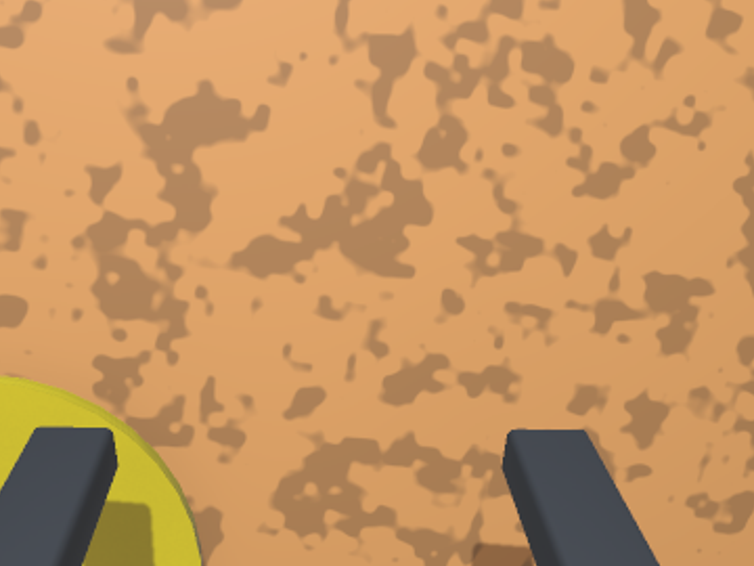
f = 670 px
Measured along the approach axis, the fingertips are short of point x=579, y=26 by 5.2cm.
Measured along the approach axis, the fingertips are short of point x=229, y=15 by 4.4cm.
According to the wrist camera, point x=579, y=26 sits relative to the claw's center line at 6.3cm up.
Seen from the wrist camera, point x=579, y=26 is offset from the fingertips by 5.4cm right.
